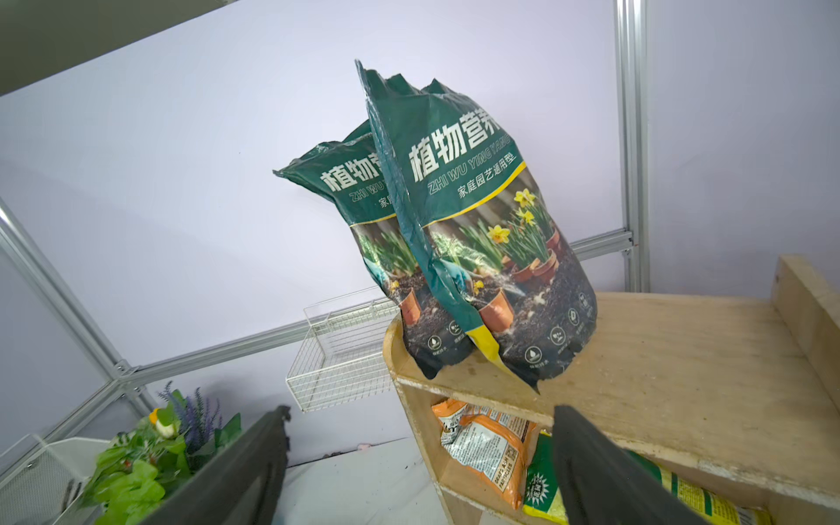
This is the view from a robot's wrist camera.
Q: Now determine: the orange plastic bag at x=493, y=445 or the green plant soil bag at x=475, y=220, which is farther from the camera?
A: the orange plastic bag
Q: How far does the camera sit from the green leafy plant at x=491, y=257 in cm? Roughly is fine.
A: 29cm
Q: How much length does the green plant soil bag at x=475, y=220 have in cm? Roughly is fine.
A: 30cm
